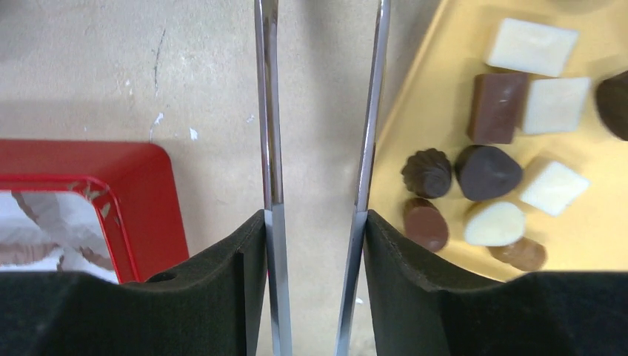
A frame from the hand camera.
please estimate depth for the spot at pixel column 161, row 208
=> 7.6 inches.
From where this photo was taken, how far away is the chocolate seen at column 485, row 173?
=> 6.8 inches.
If I'm looking through this camera, how far away is the spot at pixel column 310, row 281?
=> 9.2 inches.
Is the red box seen at column 148, row 193 at less than 2.9 inches from the camera? Reply YES or NO.
=> NO.
What is the depth value of the yellow tray seen at column 415, row 111?
=> 7.0 inches.
what's the real distance the chocolate seen at column 485, row 173 to the yellow tray seen at column 415, row 111
=> 2.0 inches.
Which is closest to the camera between the spot at pixel column 74, row 117 and the spot at pixel column 478, row 121?
=> The spot at pixel column 478, row 121.
Estimate the distance that separates the spot at pixel column 74, row 117 and the red box seen at column 148, row 193.
=> 2.8 inches.
